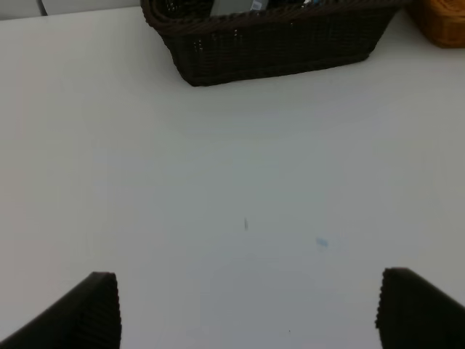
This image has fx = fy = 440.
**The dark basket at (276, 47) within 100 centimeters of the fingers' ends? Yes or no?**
yes

